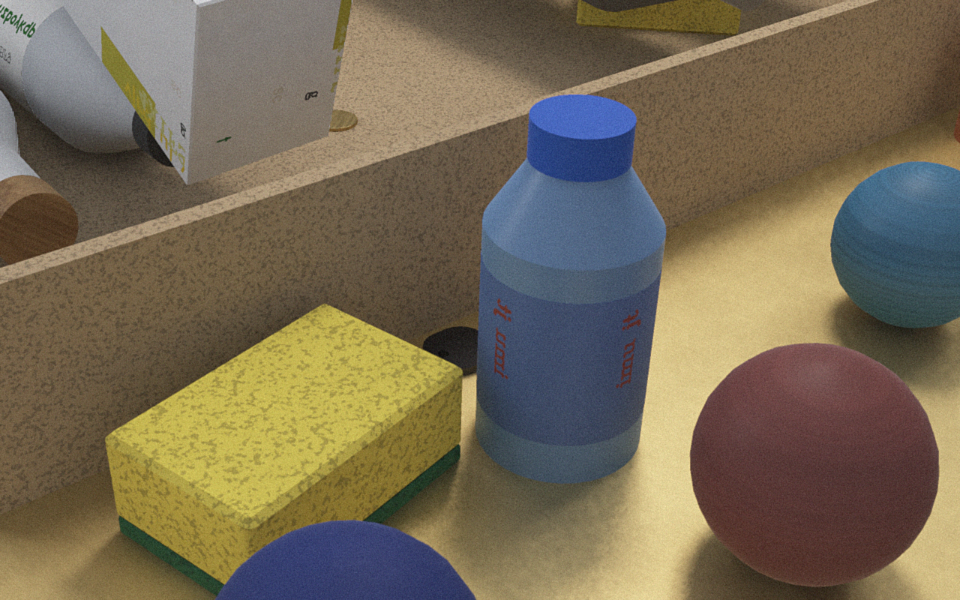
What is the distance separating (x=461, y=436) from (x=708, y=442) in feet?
0.317

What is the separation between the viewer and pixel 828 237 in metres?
0.524

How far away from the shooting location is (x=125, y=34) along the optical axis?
1.537ft

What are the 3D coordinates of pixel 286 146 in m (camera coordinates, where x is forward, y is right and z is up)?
(0.493, -0.076, 0.060)

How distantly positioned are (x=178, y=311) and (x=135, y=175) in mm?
186

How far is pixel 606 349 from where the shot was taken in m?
0.362

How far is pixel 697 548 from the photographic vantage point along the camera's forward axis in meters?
0.365

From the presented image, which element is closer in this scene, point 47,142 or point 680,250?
point 680,250

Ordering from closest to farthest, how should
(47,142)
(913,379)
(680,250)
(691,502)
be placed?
1. (691,502)
2. (913,379)
3. (680,250)
4. (47,142)

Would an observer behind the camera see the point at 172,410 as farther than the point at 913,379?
No

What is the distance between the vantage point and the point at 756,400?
1.077ft

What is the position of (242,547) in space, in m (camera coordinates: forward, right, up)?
(0.322, -0.061, -0.064)

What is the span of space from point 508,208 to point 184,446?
0.365ft

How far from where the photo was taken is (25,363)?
0.351 m

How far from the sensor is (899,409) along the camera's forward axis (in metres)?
0.324

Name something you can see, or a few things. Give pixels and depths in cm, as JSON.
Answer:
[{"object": "sponge", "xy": [285, 444], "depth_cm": 34.3}]

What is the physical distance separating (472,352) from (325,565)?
184mm

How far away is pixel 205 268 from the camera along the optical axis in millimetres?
378
